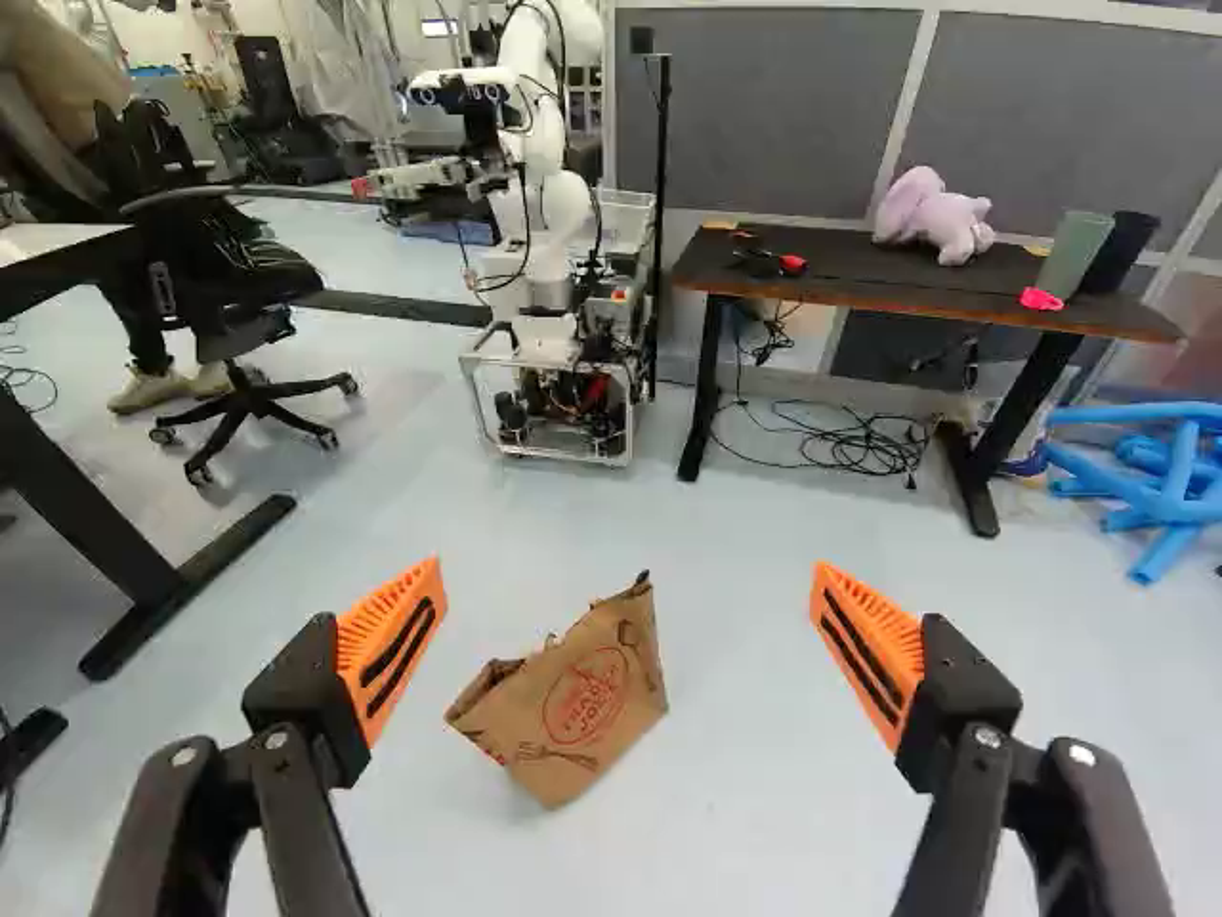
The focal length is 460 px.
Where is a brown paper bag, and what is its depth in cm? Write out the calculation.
Position in the image: (554, 715)
Edge pixels: (500, 761), (652, 614)
Size in the image = √((652 − 500)² + (761 − 614)²) = 211 px
Physical size ≈ 32.7 cm
Distance from the camera = focal length × physical size ÷ size in the image = 460 × 32.7 ÷ 211 = 71.3 cm
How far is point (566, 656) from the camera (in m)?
0.738
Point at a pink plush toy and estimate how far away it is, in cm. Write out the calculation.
Position in the image: (919, 209)
Edge pixels: (885, 199), (993, 236)
Size in the image = √((993 − 885)² + (236 − 199)²) = 114 px
Physical size ≈ 29.7 cm
Distance from the camera = focal length × physical size ÷ size in the image = 460 × 29.7 ÷ 114 = 119.8 cm
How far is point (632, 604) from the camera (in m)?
0.779
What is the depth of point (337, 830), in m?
0.087
